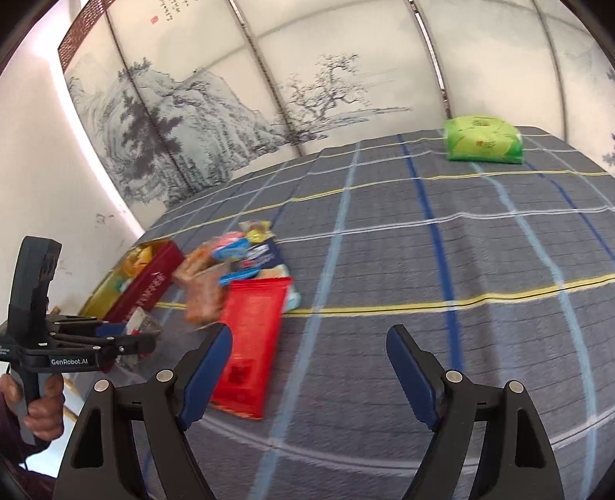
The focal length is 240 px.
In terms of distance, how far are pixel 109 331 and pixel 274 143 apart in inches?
28.99

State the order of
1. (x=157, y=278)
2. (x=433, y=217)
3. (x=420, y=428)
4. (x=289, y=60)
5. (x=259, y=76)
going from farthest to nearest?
(x=259, y=76), (x=289, y=60), (x=157, y=278), (x=433, y=217), (x=420, y=428)

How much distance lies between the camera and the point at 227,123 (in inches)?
28.56

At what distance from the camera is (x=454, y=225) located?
20.7 centimetres

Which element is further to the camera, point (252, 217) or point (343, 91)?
point (343, 91)

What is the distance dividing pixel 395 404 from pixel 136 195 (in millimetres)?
1314

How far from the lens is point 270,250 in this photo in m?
0.260

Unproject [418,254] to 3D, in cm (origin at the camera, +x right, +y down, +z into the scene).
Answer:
(9.8, 0.4, 19.7)

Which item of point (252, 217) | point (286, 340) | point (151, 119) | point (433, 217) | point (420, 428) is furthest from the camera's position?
point (151, 119)

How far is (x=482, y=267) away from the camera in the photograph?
15.7 centimetres

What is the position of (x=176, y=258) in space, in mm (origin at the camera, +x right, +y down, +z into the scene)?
(-205, 12, 339)

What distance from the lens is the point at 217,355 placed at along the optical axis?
87 mm

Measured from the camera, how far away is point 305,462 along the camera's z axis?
3.85 inches

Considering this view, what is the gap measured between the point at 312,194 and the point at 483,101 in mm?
616

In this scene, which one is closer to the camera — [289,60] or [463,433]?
[463,433]

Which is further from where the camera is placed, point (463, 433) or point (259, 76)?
point (259, 76)

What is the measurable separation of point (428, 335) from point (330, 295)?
89 millimetres

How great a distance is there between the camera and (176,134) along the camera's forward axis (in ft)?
2.499

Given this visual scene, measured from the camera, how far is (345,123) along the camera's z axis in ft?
2.150

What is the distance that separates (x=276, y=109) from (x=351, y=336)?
74.4cm

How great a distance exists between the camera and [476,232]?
0.188 metres

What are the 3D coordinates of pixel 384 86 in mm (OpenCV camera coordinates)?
(216, -467, 546)

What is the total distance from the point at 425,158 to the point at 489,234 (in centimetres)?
23.1
